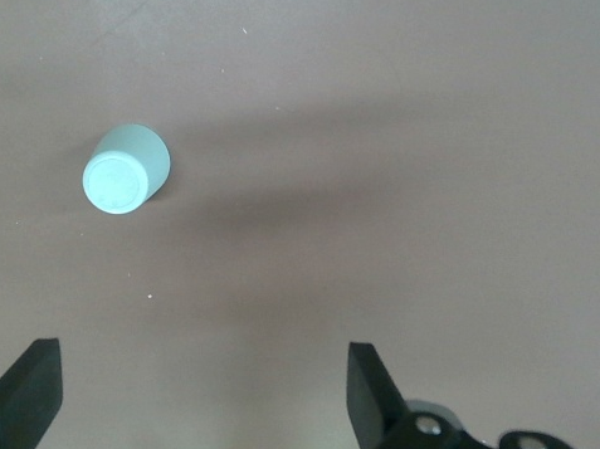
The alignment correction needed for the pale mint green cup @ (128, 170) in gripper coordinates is 8.1 centimeters to the left and 3.6 centimeters up.
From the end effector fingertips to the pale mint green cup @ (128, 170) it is 26.8 centimeters.
